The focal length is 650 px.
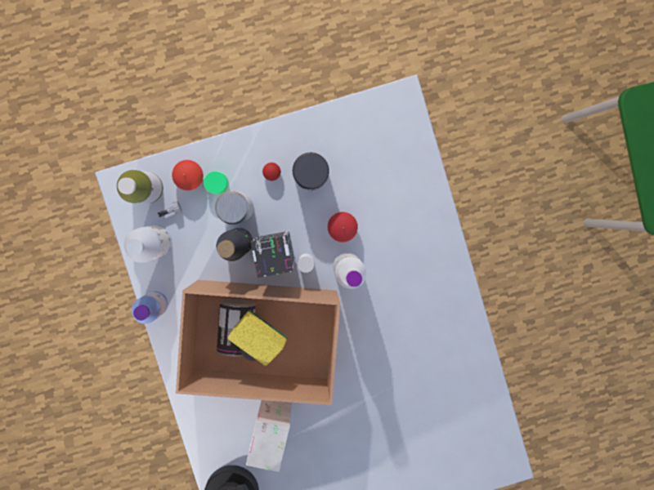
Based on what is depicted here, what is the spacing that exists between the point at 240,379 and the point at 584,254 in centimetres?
151.0

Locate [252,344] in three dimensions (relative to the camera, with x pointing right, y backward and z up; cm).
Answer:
(-14.4, -125.9, -19.2)

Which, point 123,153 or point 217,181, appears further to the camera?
point 123,153

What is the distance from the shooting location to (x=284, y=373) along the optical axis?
1417 mm

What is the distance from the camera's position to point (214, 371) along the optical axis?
140.3 cm

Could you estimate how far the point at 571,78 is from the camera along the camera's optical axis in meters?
2.315

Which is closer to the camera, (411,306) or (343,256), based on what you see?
(343,256)

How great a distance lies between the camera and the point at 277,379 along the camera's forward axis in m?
1.385

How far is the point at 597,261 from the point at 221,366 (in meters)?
1.546

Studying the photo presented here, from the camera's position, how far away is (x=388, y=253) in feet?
4.624

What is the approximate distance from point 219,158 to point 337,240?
0.306 m

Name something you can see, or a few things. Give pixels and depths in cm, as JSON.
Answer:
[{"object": "can", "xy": [234, 207], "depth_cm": 127.3}, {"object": "bottle", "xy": [234, 244], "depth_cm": 119.5}, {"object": "cylinder", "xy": [216, 182], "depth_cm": 135.1}]

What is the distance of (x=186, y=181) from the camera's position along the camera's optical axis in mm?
1331

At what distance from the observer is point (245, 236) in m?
1.288

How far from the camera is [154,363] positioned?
234.2 centimetres

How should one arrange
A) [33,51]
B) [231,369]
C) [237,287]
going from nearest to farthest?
1. [237,287]
2. [231,369]
3. [33,51]

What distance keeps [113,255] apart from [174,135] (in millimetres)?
475

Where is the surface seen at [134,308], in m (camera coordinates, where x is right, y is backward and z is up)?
(-0.386, -1.307, -0.127)
